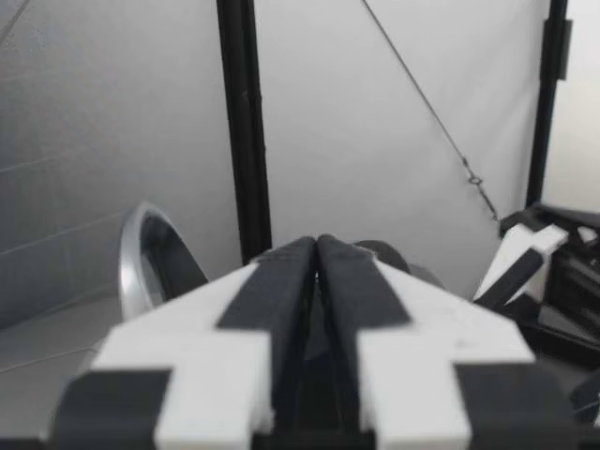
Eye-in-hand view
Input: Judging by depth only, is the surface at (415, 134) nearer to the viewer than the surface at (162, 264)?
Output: no
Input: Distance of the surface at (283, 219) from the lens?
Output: 50.1 cm
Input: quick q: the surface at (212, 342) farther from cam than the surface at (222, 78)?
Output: no
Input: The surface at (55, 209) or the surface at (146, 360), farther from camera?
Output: the surface at (55, 209)
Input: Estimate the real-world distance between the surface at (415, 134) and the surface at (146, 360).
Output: 56.8 cm
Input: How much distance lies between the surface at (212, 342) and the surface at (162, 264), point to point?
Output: 22.9 cm
